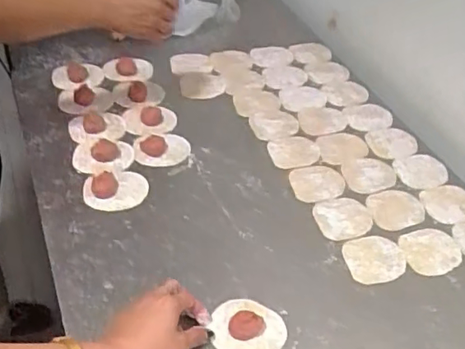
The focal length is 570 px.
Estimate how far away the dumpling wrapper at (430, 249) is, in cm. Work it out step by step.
Endpoints: (403, 252), (461, 252)
True size: about 7.7 cm
Size in pixels = 461 - 403 = 58 px
Depth = focal length * true size / size in pixels = 570 * 7.7 / 58 = 75.7 cm
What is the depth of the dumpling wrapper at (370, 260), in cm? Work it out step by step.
Endpoints: (343, 259), (405, 259)
True size: about 7.9 cm
Size in pixels = 405 - 343 = 62 px
Depth = focal length * true size / size in pixels = 570 * 7.9 / 62 = 72.6 cm
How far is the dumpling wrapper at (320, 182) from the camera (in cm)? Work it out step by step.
Endpoints: (290, 184), (345, 184)
True size: about 8.1 cm
Size in pixels = 345 - 290 = 55 px
Depth = focal length * true size / size in pixels = 570 * 8.1 / 55 = 83.9 cm
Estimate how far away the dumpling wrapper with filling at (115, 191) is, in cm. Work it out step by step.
Endpoints: (82, 189), (149, 189)
True size: about 9.1 cm
Size in pixels = 149 - 82 = 67 px
Depth = focal length * true size / size in pixels = 570 * 9.1 / 67 = 77.4 cm
